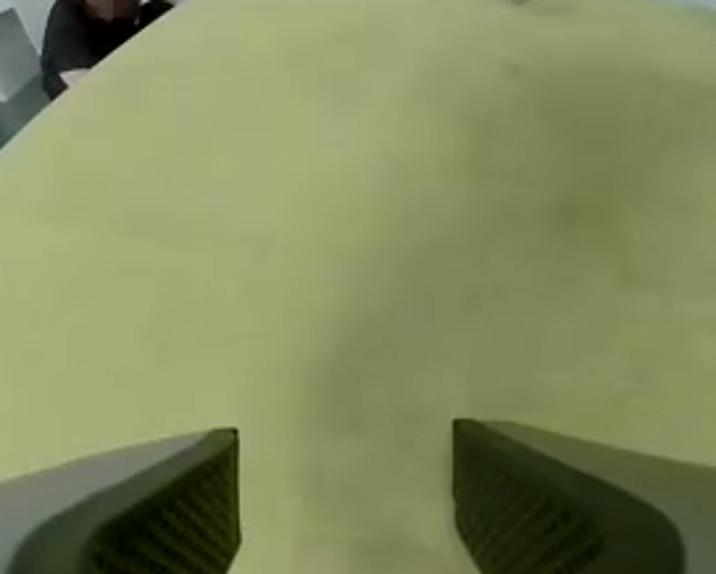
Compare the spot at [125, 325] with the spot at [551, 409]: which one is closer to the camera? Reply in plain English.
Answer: For the spot at [125, 325] versus the spot at [551, 409], closer to the camera is the spot at [551, 409].
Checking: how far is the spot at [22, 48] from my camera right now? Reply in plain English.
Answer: The spot at [22, 48] is at a depth of 180.1cm.
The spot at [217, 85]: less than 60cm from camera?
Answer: yes
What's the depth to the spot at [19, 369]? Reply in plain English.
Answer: The spot at [19, 369] appears at a camera distance of 14.2cm.
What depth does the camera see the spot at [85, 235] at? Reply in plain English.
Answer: From where the picture was taken, the spot at [85, 235] is about 18.2cm away.
